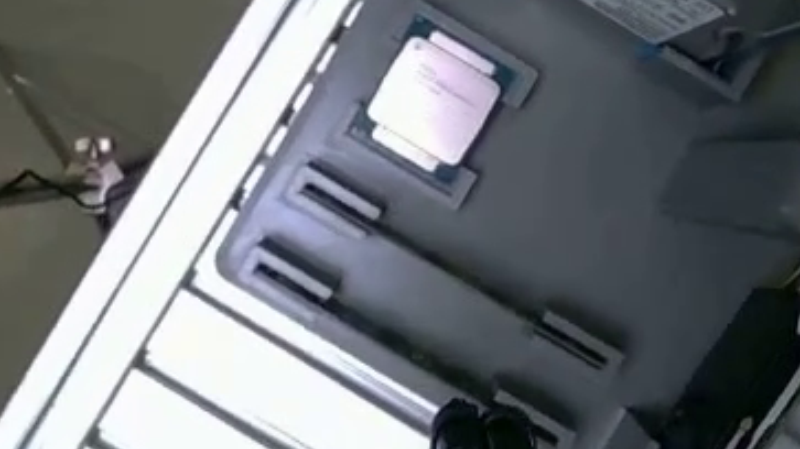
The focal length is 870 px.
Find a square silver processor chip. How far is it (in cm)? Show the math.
Pixel: (437, 95)
Edges: (404, 154), (464, 49)
Apparent span = sqrt((464 - 404)^2 + (154 - 49)^2) = 121 px
Actual span ≈ 4.7 cm
Distance from the camera = focal length * actual span / apparent span = 870 * 4.7 / 121 = 33.8 cm
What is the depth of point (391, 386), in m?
0.362
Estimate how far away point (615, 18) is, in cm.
32.2
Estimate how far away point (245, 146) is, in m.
0.358
